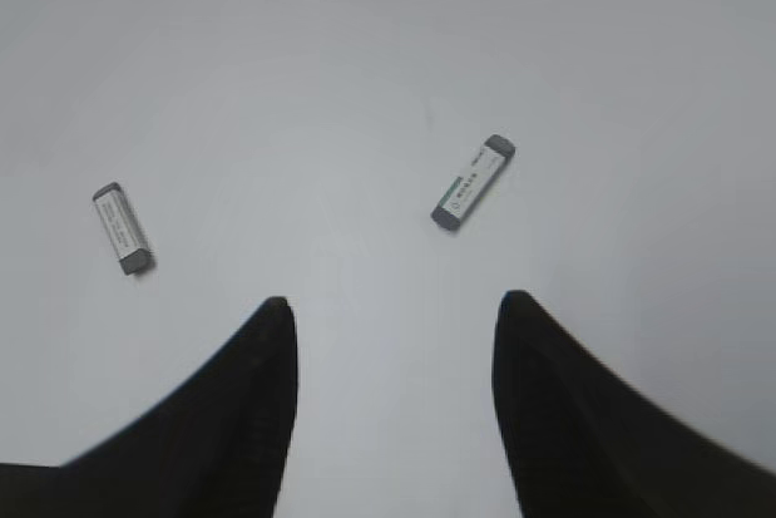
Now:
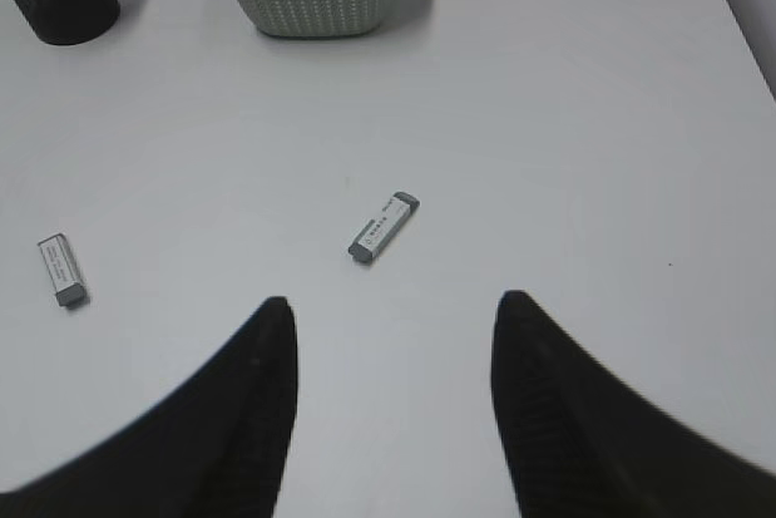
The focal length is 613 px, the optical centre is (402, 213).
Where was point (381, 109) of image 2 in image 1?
[467, 13]
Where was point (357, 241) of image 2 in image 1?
[442, 205]
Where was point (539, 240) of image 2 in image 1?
[664, 202]
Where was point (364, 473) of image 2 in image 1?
[455, 476]
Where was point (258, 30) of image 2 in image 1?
out of view
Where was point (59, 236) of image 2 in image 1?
[114, 189]
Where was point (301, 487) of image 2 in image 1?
[390, 486]
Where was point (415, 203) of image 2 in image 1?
[511, 152]
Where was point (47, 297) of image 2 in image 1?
[109, 263]
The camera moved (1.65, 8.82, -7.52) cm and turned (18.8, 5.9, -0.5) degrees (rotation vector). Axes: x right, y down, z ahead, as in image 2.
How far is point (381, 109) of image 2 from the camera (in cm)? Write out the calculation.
Match in image 1: (467, 13)
Lens distortion: small
With the camera's turn undone = (467, 13) rotated by (-18.8, -5.9, 0.5) degrees = (402, 222)
Shift in y = 222 - 109 = 113 px
Pixels from centre = 222 - 213 = 9 px
Depth = (focal length · move down - pixels from centre · move ahead) / shift = (613 · 8.82 - 9 · (-7.52)) / 113 = (5406.66 - (-67.68)) / 113 = 5474.34 / 113 = 48.4 cm
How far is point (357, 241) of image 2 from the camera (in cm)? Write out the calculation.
Match in image 1: (442, 205)
Lens distortion: small
With the camera's turn undone = (442, 205) rotated by (-18.8, -5.9, 0.5) degrees = (378, 413)
Shift in y = 413 - 241 = 172 px
Pixels from centre = 413 - 213 = 200 px
Depth = (focal length · move down - pixels from centre · move ahead) / shift = (613 · 8.82 - 200 · (-7.52)) / 172 = (5406.66 - (-1504)) / 172 = 6910.66 / 172 = 40.2 cm
